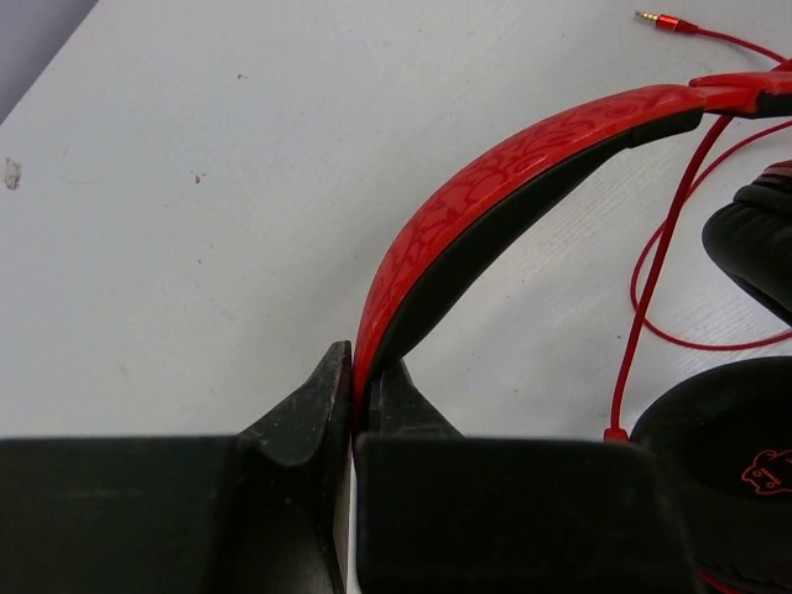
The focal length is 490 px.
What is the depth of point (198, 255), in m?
0.406
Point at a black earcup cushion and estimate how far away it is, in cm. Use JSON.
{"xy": [719, 433], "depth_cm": 15.3}
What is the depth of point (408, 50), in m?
0.354
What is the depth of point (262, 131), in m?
0.389
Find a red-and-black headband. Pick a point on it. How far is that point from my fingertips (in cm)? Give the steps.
Where the fingertips would meet: pixel (369, 356), depth ≈ 14.9 cm
Red-and-black headband: pixel (485, 207), depth ≈ 9.9 cm
Ahead = object depth - fingertip depth = 9.9 - 14.9 = -5.0 cm
Right of the fingertips ≈ 2.5 cm
Down from the fingertips ≈ -3.6 cm
Total distance = sqrt(ahead^2 + right^2 + down^2) = sqrt((-5.0)^2 + 2.5^2 + (-3.6)^2) = 6.6 cm
